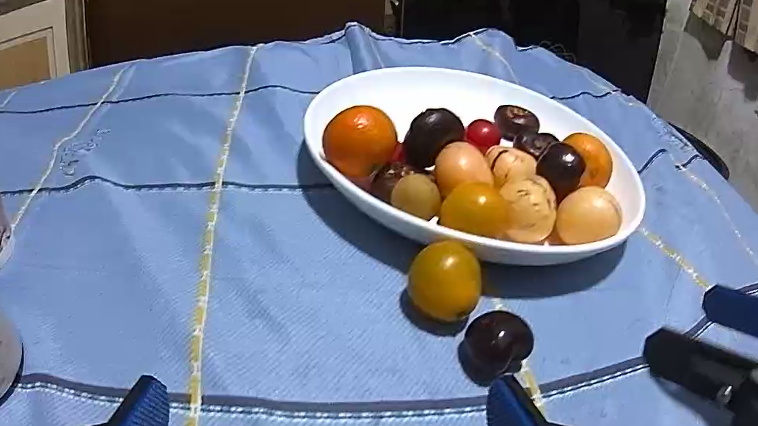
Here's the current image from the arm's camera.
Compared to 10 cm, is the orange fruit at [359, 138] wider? No
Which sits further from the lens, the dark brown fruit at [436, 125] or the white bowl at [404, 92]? The white bowl
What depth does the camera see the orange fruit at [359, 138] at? 0.250 m
